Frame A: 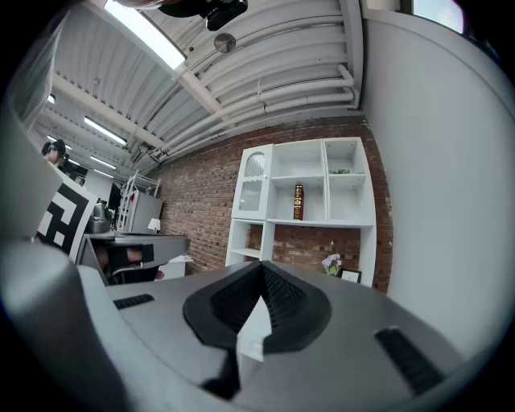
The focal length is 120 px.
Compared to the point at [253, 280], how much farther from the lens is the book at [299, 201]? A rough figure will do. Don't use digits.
seven hundred fifty-eight millimetres
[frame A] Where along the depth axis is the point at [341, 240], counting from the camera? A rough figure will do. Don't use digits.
eight hundred fifty-three millimetres
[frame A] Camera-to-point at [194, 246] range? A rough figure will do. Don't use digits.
one thousand five hundred four millimetres
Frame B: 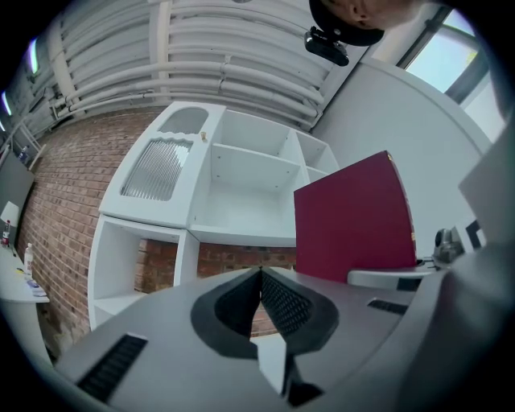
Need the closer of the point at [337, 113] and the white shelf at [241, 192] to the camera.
the white shelf at [241, 192]
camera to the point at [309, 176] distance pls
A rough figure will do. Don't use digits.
five hundred seventy-one millimetres
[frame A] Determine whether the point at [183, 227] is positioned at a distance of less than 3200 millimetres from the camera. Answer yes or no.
yes
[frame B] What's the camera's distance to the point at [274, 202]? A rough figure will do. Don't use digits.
six hundred eighty-two millimetres
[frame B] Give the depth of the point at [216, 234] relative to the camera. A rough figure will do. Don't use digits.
three hundred fifteen millimetres
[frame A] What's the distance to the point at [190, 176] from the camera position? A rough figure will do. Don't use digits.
two thousand ten millimetres
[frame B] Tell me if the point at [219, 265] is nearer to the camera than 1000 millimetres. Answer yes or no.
yes
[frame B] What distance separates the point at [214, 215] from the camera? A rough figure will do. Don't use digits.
five hundred fifty-five millimetres
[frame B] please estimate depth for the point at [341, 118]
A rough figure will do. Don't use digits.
nine hundred thirty-seven millimetres
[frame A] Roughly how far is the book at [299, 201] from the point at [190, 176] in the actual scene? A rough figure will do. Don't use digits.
one thousand nine hundred eighty-six millimetres
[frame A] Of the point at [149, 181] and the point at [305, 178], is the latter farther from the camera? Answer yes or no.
no
